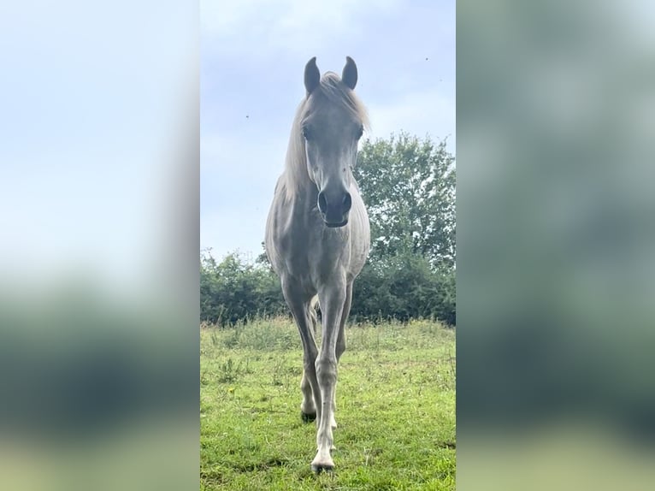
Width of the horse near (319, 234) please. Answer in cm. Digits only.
45.9

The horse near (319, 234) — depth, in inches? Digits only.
136.6

